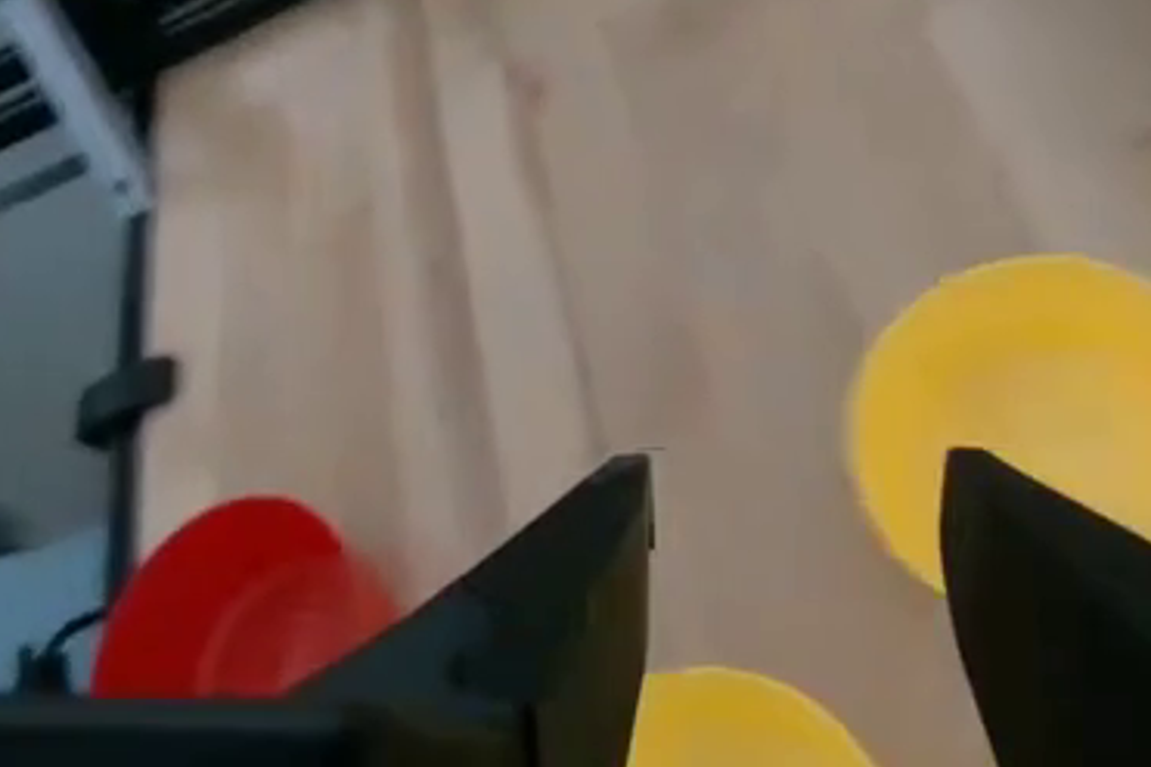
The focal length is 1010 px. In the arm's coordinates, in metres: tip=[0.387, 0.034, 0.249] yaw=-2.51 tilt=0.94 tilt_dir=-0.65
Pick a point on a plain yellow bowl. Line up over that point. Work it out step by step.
Plain yellow bowl: pixel (1053, 364)
Where the gripper would land: (1010, 756)
Error right in the picture: about 0.034 m
Error up in the picture: about 0.126 m
Picture right, in the arm's axes = (cos(yaw), sin(yaw)) = (cos(-2.51), sin(-2.51)) = (-0.807, -0.590)
Picture up, in the arm's axes = (-sin(yaw), cos(yaw)) = (0.590, -0.807)
Move = error right * picture right + error up * picture up = 0.034 * (-0.807, -0.590) + 0.126 * (0.590, -0.807) = (0.047, -0.122) m
Target = tip + move = (0.387, 0.034) + (0.047, -0.122) = (0.434, -0.088) m
Distance to move = sqrt(0.047^2 + (-0.122)^2) = 0.131 m
Lined up before the move (within 0.02 m)? 0.131 >= 0.02, so no
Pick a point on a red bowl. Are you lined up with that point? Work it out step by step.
Red bowl: pixel (255, 597)
Where the gripper would land: (1010, 756)
Error right in the picture: about -0.296 m
Error up in the picture: about 0.070 m
Picture right, in the arm's axes = (cos(yaw), sin(yaw)) = (cos(-2.51), sin(-2.51)) = (-0.807, -0.590)
Picture up, in the arm's axes = (-sin(yaw), cos(yaw)) = (0.590, -0.807)
Move = error right * picture right + error up * picture up = -0.296 * (-0.807, -0.590) + 0.070 * (0.590, -0.807) = (0.280, 0.118) m
Target = tip + move = (0.387, 0.034) + (0.280, 0.118) = (0.667, 0.152) m
Distance to move = sqrt(0.280^2 + 0.118^2) = 0.304 m
Lined up (within 0.02 m)? 0.304 >= 0.02, so no
